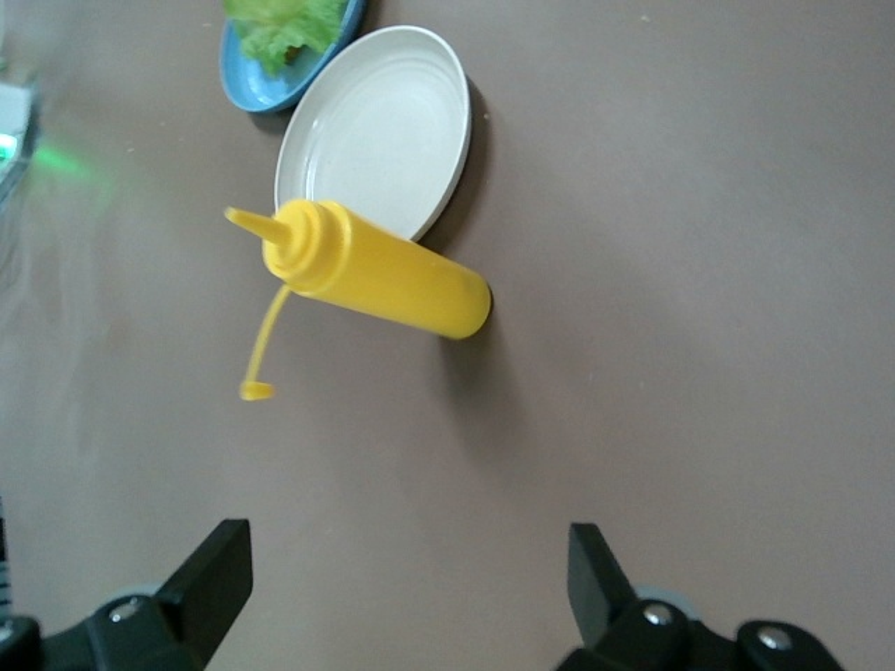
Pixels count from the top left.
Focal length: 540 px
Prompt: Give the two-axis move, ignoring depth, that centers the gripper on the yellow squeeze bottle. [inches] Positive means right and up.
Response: [-1.7, +3.4]

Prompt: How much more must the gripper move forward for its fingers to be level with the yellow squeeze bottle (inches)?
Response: 3.6

